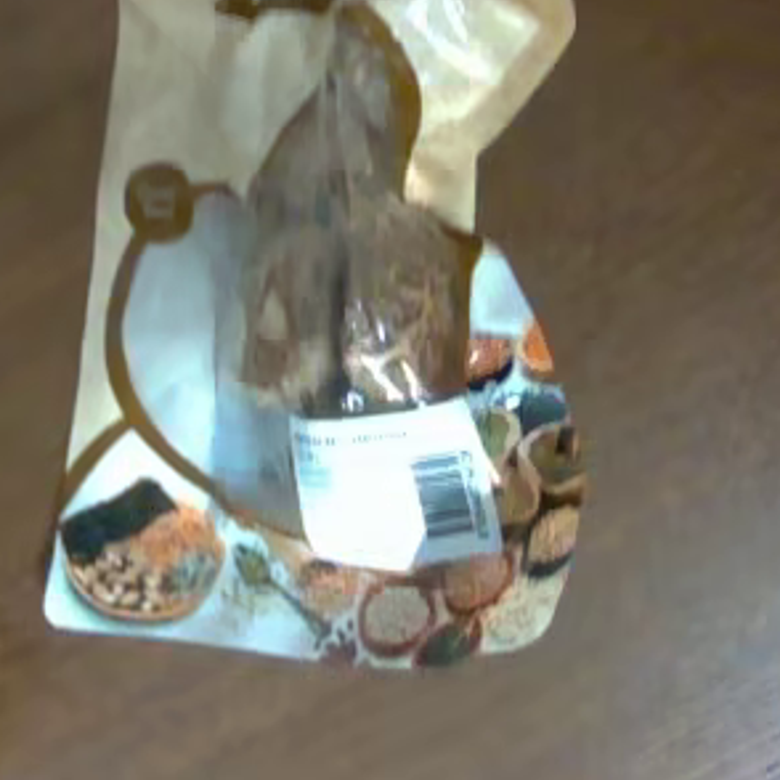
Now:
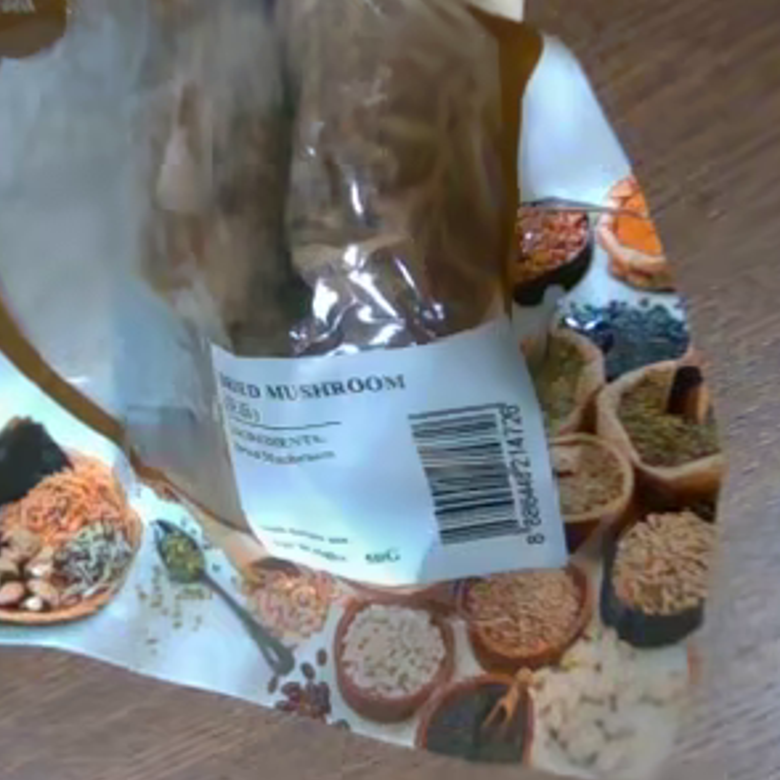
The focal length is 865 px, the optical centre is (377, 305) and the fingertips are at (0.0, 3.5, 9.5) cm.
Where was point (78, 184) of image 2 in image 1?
[194, 324]
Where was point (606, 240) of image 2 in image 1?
[520, 354]
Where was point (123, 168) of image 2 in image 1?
[230, 313]
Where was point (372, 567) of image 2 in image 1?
[385, 557]
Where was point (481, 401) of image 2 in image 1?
[450, 448]
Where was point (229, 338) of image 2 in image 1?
[303, 409]
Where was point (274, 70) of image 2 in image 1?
[335, 260]
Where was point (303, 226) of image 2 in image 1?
[351, 344]
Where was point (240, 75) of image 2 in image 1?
[316, 262]
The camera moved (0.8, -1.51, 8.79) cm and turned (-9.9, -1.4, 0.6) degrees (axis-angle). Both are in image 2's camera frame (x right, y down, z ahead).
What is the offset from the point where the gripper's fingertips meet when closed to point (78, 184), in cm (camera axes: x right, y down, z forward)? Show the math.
In image 1: (194, 324)
Lens distortion: small
Without the rotation = (194, 324) rotated by (9.9, 1.4, -0.6) degrees = (214, 176)
Shift in x = 214 - 78 = 136 px
Pixels from centre = 214 - 377 = -163 px
Depth = (focal length · move right - pixels from centre · move ahead) / shift = (865 · 0.8 - (-163) · 8.79) / 136 = (692 - (-1432.77)) / 136 = 2124.77 / 136 = 15.6 cm
Right of the camera = (x - centre x) · depth / focal length = (78 - 377) · 15.6 / 865 = -5.4 cm
Down from the camera = (y - centre y) · depth / focal length = (184 - 305) · 15.6 / 865 = -2.2 cm
Offset = (right, down, depth) - fingertips = (-5.4, -2.2, 15.6) - (0.0, 3.5, 9.5) = (-5.4, -5.7, 6.1) cm
Would the fingertips close on that exact spot? no
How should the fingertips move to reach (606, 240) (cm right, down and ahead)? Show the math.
In image 1: (520, 354)
Lens distortion: small
Without the rotation = (520, 354) rotated by (9.9, 1.4, -0.6) degrees = (542, 202)
Shift in x = 542 - 606 = -64 px
Pixels from centre = 542 - 377 = 165 px
Depth = (focal length · move right - pixels from centre · move ahead) / shift = (865 · 0.8 - 165 · 8.79) / (-64) = (692 - 1450.35) / (-64) = -758.35 / (-64) = 11.8 cm
Right of the camera = (x - centre x) · depth / focal length = (606 - 377) · 11.8 / 865 = 3.1 cm
Down from the camera = (y - centre y) · depth / focal length = (240 - 305) · 11.8 / 865 = -0.9 cm
Offset = (right, down, depth) - fingertips = (3.1, -0.9, 11.8) - (0.0, 3.5, 9.5) = (3.1, -4.4, 2.3) cm
Would the fingertips close on that exact spot? no
